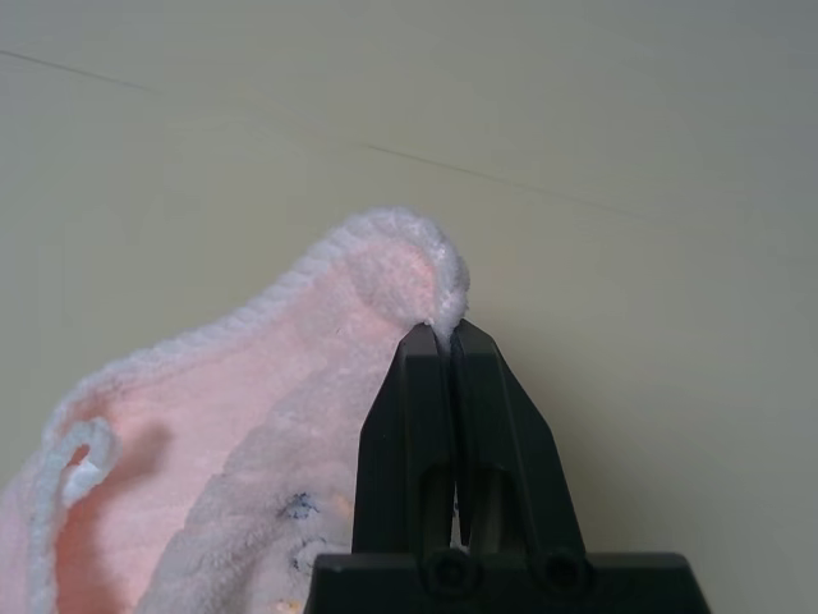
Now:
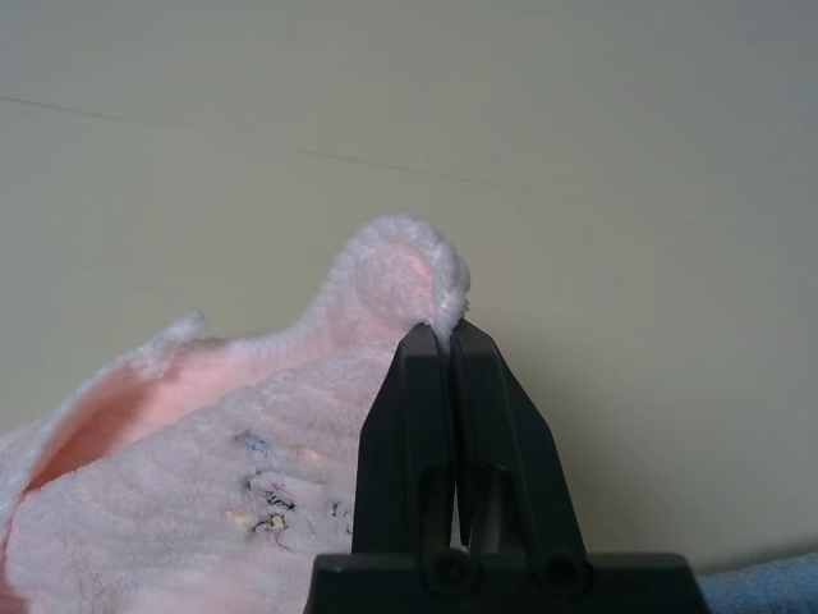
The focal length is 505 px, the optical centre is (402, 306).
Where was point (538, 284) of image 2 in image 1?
[602, 304]
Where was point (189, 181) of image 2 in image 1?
[230, 173]
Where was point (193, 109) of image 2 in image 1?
[235, 96]
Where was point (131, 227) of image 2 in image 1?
[166, 219]
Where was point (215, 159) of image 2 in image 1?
[257, 151]
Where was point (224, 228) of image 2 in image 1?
[266, 226]
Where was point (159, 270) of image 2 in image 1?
[195, 268]
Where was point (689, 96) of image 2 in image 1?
[764, 111]
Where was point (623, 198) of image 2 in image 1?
[692, 217]
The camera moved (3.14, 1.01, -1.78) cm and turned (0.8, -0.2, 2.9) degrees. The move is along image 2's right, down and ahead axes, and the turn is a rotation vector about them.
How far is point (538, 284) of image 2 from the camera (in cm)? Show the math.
Same point in image 1: (602, 304)
Lens distortion: small
With the camera's turn undone = (602, 304) rotated by (-0.8, 0.2, -2.9) degrees = (604, 301)
Disparity in x = 604 - 538 = 66 px
Pixels from centre = 604 - 402 = 202 px
Depth = (focal length * move right - pixels from centre * move ahead) / disparity = (505 * 3.14 - 202 * (-1.78)) / 66 = (1585.7 - (-359.56)) / 66 = 1945.26 / 66 = 29.5 cm
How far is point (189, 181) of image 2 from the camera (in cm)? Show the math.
Same point in image 1: (230, 173)
Lens distortion: small
With the camera's turn undone = (230, 173) rotated by (-0.8, 0.2, -2.9) degrees = (226, 189)
Disparity in x = 226 - 189 = 37 px
Pixels from centre = 226 - 402 = -176 px
Depth = (focal length * move right - pixels from centre * move ahead) / disparity = (505 * 3.14 - (-176) * (-1.78)) / 37 = (1585.7 - 313.28) / 37 = 1272.42 / 37 = 34.4 cm
